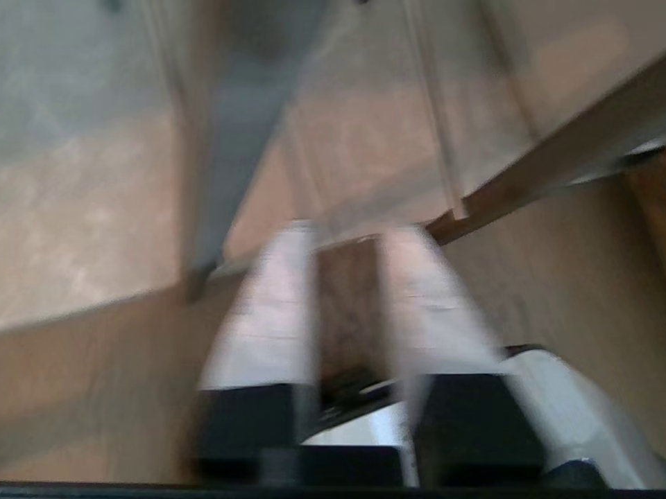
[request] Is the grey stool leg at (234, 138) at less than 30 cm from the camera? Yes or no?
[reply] Yes.
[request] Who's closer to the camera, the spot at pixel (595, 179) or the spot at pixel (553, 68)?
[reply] The spot at pixel (553, 68).
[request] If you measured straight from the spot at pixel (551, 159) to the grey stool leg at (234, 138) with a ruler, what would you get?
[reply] 33.4 cm.
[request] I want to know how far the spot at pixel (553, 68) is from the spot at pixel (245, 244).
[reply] 49.5 cm.
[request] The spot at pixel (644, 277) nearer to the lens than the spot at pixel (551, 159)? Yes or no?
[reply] No.
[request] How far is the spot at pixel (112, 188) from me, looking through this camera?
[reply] 54.0 cm.
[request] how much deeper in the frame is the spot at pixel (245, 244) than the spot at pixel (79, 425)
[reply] 11.8 cm.
